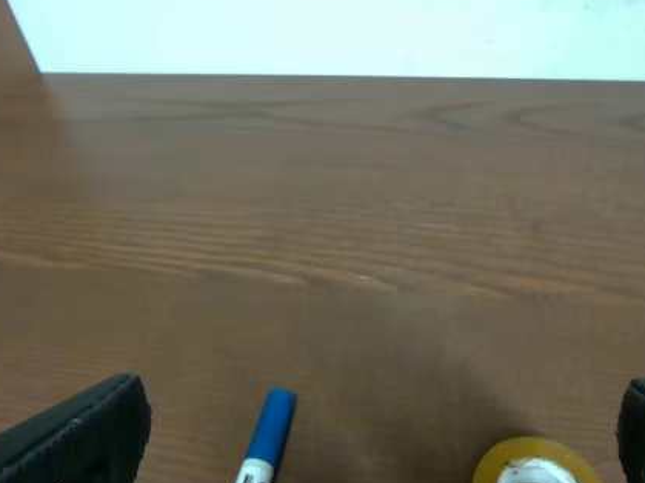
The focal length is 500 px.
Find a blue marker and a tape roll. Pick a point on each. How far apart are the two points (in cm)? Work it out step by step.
Blue marker: at (260, 463), depth ≈ 22.6 cm
Tape roll: at (534, 460), depth ≈ 21.8 cm
Gap in the image plane ≈ 12.2 cm
Depth gap = 22.6 - 21.8 = 0.8 cm
Total distance = √(gap in the image plane² + depth gap²) = √(12.2² + 0.8²) = 12.2 cm
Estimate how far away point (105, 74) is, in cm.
64.8
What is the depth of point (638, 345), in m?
0.285
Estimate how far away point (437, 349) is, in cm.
28.9
